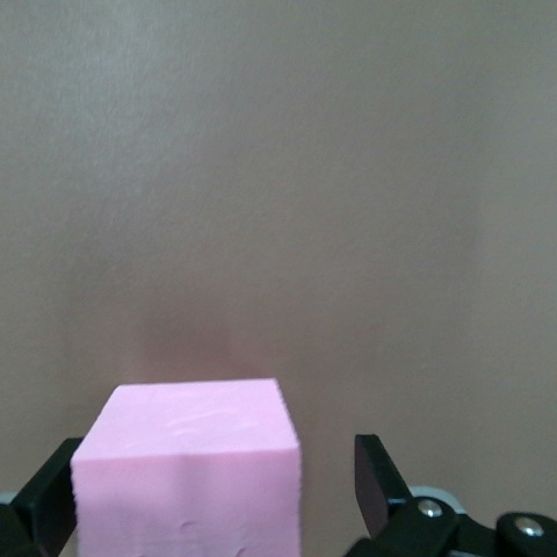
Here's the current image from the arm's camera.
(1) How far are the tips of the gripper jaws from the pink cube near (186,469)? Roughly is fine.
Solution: 5 centimetres
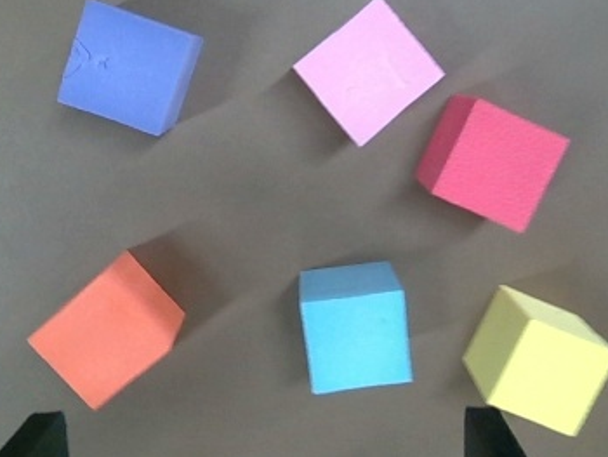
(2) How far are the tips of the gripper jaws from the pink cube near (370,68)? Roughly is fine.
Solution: 25 centimetres
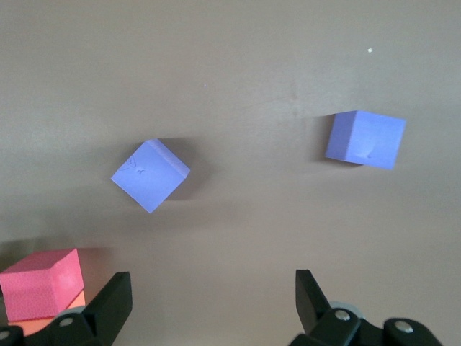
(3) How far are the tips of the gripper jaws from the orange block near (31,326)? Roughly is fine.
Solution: 31 centimetres
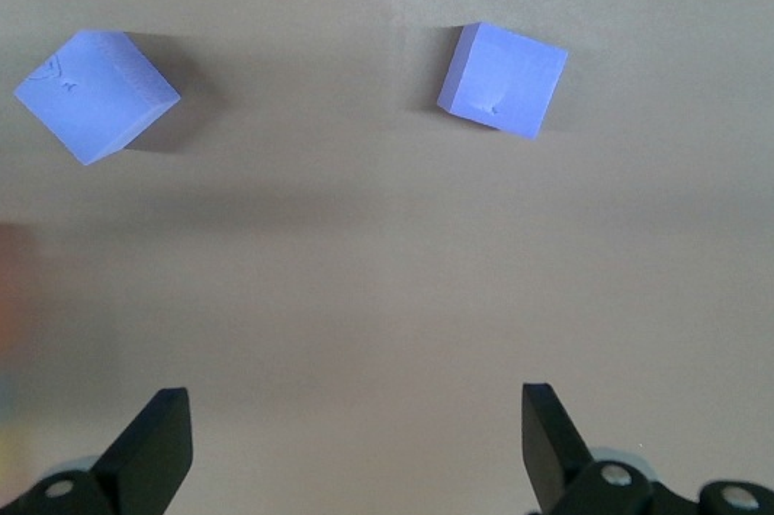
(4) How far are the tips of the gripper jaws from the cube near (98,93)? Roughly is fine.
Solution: 27 centimetres
